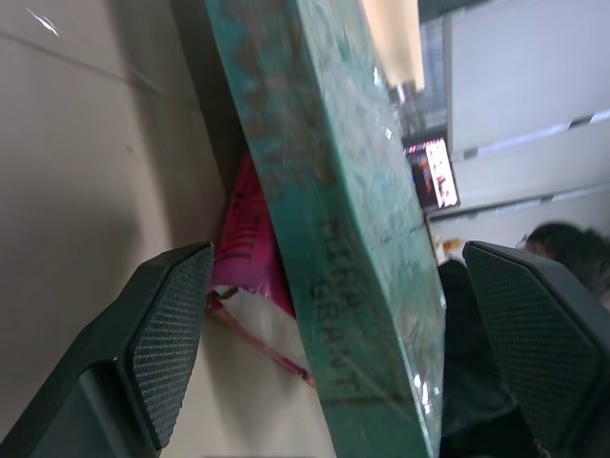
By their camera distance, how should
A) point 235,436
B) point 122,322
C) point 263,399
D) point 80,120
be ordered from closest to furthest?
point 122,322, point 80,120, point 235,436, point 263,399

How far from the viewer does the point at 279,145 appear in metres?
0.107

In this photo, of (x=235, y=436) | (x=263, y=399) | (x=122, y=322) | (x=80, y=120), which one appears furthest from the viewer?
(x=263, y=399)

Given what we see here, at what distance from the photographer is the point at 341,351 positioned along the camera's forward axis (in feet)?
0.352

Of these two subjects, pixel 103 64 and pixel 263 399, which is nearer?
pixel 103 64

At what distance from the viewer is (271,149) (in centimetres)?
10.9

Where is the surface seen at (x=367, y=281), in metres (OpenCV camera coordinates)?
(0.016, 0.013, 0.101)

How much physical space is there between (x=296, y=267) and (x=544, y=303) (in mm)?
61

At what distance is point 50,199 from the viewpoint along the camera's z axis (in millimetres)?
82

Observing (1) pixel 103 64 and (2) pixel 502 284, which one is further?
(1) pixel 103 64

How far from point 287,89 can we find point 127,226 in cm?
5.8

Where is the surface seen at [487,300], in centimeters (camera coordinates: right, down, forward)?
(4.5, 1.7, 9.2)

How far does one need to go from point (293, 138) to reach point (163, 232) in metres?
0.049

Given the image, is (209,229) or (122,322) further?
(209,229)

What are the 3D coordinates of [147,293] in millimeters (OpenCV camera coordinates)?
(-30, 12, 70)

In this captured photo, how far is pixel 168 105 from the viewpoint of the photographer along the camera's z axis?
13.2cm

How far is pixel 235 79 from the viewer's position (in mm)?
109

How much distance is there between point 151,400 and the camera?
2.53 inches

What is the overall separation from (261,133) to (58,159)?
0.171 ft

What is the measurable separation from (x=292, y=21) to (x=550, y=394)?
10.4 centimetres

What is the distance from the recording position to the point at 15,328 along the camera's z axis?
68mm

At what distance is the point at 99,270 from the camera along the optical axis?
89 millimetres

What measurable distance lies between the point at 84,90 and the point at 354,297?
9.2 cm
